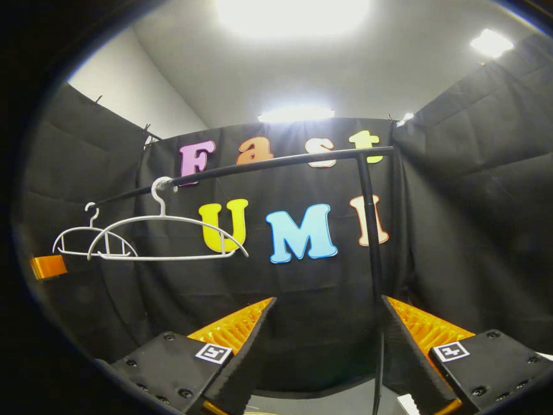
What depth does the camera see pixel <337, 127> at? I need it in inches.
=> 49.0 inches.
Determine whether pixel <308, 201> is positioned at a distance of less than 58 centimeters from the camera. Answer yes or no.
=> No.
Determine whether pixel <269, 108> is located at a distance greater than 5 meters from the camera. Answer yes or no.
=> No.
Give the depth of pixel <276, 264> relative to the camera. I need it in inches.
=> 38.2 inches.
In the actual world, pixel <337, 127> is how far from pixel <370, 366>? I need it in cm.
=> 173.8 centimeters.
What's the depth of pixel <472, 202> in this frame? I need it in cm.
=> 49.9 centimeters.
